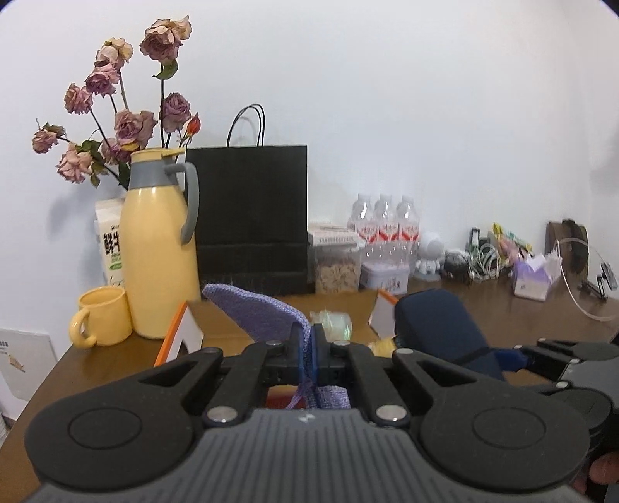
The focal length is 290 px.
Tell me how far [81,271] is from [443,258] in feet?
3.391

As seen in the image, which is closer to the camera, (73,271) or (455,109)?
(73,271)

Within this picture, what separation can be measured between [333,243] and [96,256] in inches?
24.02

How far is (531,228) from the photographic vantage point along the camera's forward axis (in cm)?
89.4

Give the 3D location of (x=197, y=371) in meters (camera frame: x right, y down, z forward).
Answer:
(-0.033, 0.034, 0.078)

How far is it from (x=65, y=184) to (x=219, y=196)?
1.549 ft

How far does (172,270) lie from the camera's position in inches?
16.92

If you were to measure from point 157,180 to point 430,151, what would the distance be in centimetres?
70.1

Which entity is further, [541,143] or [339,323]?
[541,143]

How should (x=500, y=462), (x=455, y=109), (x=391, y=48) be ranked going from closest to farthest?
(x=500, y=462)
(x=391, y=48)
(x=455, y=109)

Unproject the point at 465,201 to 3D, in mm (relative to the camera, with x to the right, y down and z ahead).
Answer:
(497, -181, 801)

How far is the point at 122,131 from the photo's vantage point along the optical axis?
0.387m

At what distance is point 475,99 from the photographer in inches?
28.38

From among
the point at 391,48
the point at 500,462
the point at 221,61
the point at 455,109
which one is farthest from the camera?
the point at 455,109

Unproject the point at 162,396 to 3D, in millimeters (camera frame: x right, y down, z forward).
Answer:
(-37, 35, 61)

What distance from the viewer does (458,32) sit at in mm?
644

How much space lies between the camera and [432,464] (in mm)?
41

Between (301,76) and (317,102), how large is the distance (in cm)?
8.2

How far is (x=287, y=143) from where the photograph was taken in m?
0.659

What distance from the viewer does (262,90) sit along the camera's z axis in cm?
61.1

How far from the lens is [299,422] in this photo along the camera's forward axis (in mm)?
56

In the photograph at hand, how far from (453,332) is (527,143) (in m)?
1.071
